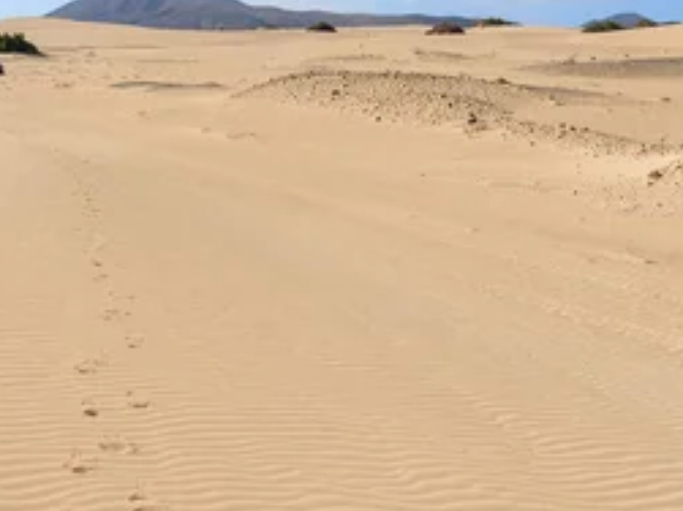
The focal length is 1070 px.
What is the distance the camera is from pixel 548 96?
31.3m

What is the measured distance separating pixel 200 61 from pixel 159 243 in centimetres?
4538

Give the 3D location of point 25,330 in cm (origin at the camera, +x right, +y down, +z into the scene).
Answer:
(-251, 61, 840)

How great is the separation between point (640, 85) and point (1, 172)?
25.7 metres

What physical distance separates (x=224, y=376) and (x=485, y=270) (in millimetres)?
6553

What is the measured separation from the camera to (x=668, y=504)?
261 inches

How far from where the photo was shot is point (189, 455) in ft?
20.2

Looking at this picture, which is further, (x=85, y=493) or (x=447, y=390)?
(x=447, y=390)

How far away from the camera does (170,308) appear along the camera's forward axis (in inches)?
384

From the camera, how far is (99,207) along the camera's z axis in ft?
50.3

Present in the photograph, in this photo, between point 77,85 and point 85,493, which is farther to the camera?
point 77,85

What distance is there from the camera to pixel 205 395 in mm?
7337

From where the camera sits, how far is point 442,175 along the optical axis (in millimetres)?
22208

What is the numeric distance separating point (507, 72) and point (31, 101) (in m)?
18.3

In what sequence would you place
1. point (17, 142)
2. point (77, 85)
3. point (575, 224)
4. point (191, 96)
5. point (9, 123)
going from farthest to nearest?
point (77, 85)
point (191, 96)
point (9, 123)
point (17, 142)
point (575, 224)

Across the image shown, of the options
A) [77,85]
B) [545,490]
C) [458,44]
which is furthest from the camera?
[458,44]

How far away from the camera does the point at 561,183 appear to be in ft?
68.2

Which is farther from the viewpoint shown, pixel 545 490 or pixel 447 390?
pixel 447 390

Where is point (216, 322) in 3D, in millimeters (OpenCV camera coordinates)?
(-1108, 586, 9521)

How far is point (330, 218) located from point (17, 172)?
5.83m

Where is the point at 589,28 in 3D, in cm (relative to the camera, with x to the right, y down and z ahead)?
(1590, -1486, 7211)

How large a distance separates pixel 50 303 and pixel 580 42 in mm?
55901

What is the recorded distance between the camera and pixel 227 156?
2465 cm
